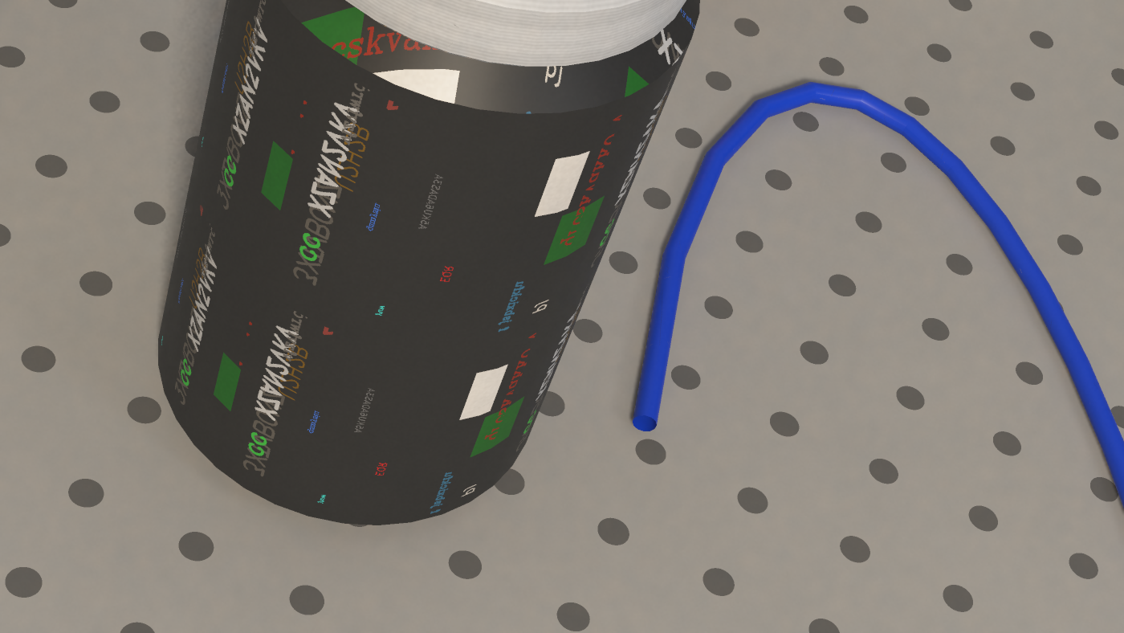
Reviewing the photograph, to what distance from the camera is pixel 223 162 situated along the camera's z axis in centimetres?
38.0

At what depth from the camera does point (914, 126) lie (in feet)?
1.766

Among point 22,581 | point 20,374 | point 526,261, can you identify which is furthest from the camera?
point 20,374

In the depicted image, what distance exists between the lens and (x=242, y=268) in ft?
1.269

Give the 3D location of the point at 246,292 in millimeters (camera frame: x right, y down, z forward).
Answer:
(-53, -4, 389)

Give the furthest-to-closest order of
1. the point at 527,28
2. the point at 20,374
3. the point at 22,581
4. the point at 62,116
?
the point at 62,116, the point at 20,374, the point at 22,581, the point at 527,28

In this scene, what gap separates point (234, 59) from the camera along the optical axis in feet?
1.204

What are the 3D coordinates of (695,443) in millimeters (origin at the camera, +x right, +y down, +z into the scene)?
(27, 26, 465)

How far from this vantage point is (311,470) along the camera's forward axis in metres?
0.412

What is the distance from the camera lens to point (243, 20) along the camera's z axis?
36.1 cm

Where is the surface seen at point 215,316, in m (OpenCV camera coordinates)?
(-0.060, 0.000, 0.400)

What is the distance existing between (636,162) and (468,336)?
0.041 metres

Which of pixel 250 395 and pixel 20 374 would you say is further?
pixel 20 374

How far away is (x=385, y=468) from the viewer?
41.1 centimetres

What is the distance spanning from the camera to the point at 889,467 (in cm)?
47.4

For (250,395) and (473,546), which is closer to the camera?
(250,395)

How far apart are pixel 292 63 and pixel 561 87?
4.2cm

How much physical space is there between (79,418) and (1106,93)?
0.278 meters

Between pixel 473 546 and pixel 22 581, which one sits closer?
pixel 22 581

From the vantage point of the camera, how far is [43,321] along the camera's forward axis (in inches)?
17.41

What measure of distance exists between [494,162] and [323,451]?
0.079 metres

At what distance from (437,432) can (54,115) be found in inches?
4.97

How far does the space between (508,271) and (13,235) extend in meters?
0.127
